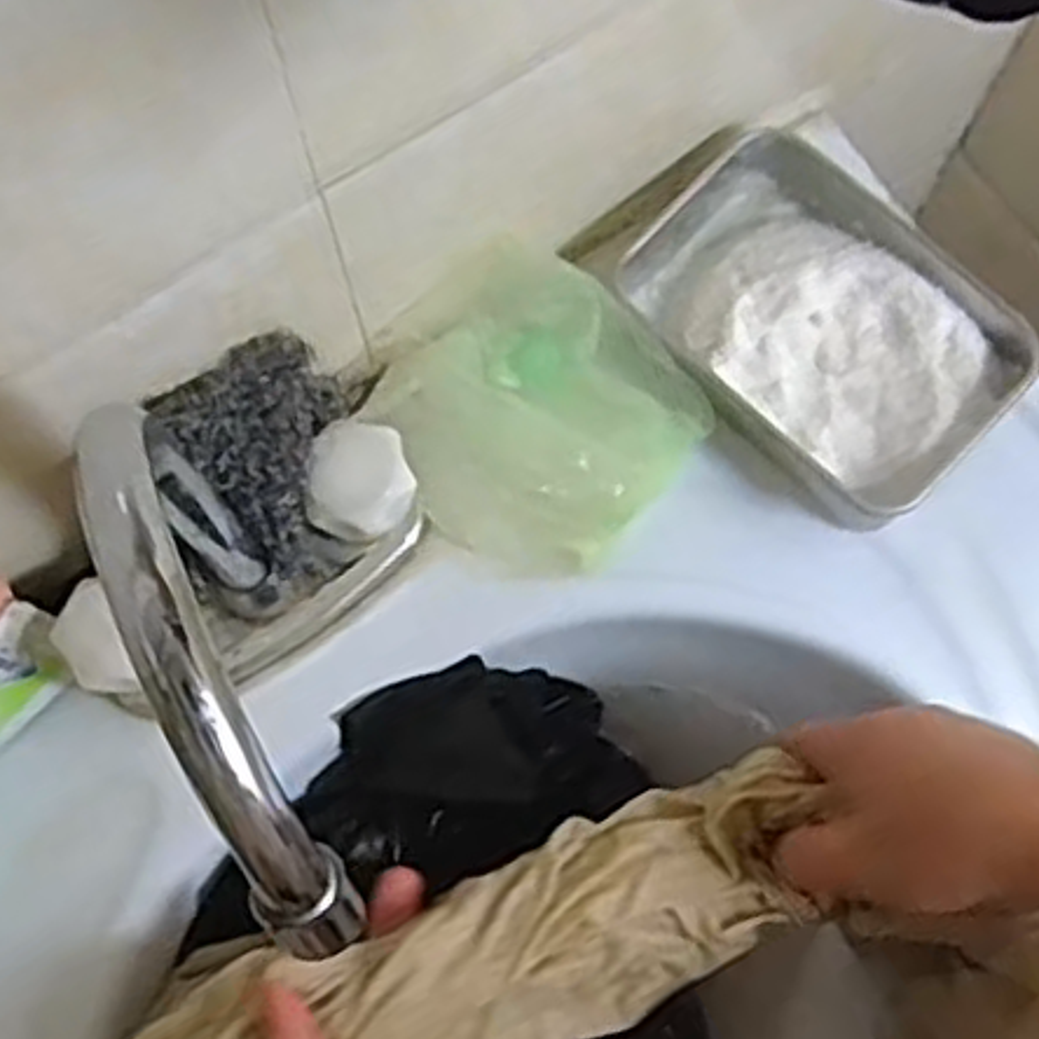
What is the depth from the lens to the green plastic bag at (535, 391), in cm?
52.4
